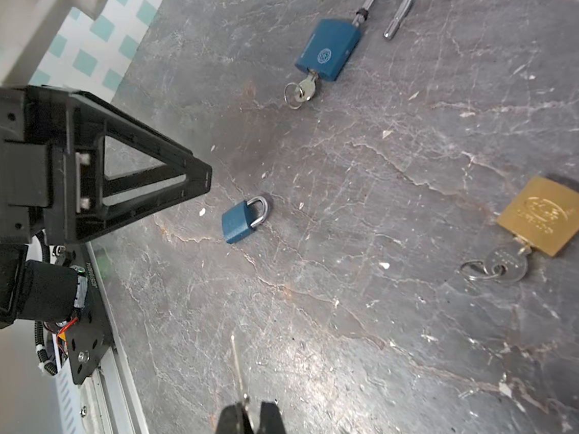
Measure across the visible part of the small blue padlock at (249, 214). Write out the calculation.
Real span ≈ 4.0 cm
Edges: (223, 231), (268, 203)
Span in the image = √((268 − 223)² + (231 − 203)²) = 53 px
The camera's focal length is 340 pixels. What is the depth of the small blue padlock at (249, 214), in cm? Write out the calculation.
Depth = focal length × real span ÷ span in the image = 340 × 4.0 ÷ 53 = 25.7 cm
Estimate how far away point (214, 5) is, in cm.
39.5
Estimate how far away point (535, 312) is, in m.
0.143
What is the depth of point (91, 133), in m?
0.161
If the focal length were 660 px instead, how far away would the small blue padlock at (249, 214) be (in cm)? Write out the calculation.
Depth = focal length × real span ÷ span in the image = 660 × 4.0 ÷ 53 = 49.8 cm
